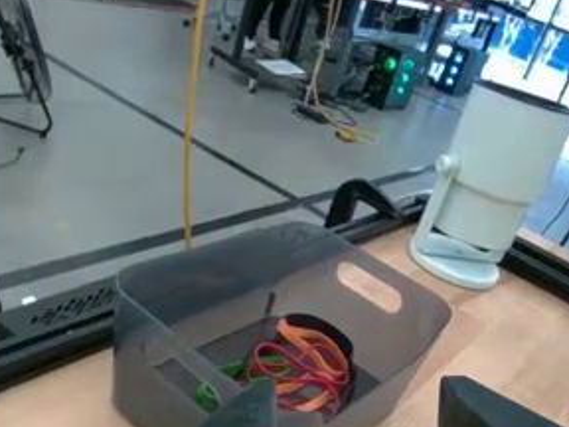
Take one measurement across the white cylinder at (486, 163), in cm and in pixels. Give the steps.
Physical size ≈ 9.9 cm
Edge pixels: (450, 150), (547, 186)
Apparent size = sqrt((547 - 450)^2 + (186 - 150)^2) = 103 px
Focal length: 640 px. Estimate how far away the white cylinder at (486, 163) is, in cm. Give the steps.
Depth = focal length * physical size / apparent size = 640 * 9.9 / 103 = 61.5 cm
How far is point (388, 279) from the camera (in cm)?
45.8
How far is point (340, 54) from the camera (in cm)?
488.6
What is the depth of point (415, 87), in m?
5.636
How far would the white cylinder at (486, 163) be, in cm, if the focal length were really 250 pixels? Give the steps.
Depth = focal length * physical size / apparent size = 250 * 9.9 / 103 = 24.0 cm
